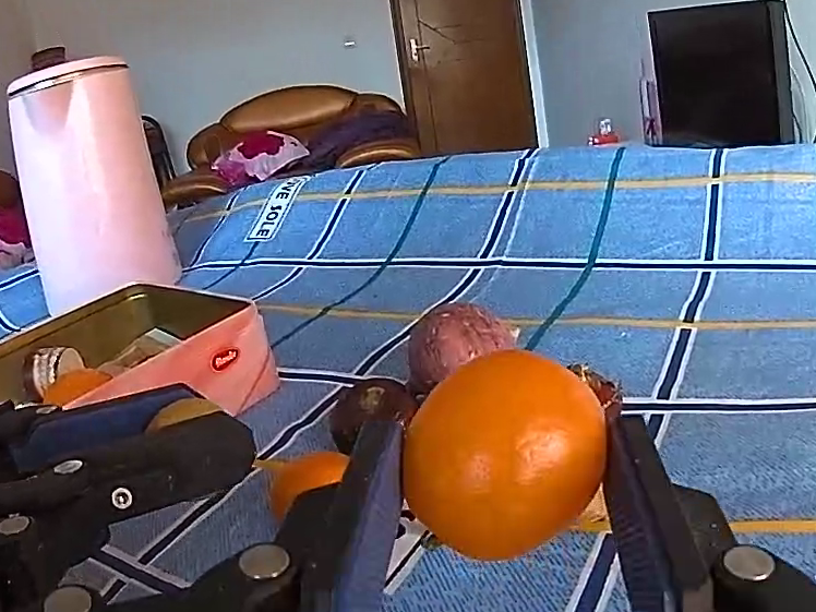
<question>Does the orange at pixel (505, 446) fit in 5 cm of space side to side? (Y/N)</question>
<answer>Y</answer>
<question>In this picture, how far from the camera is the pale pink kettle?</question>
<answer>Estimated at 48.6 cm.</answer>
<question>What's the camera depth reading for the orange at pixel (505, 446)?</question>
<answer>It's roughly 10.6 cm from the lens.</answer>
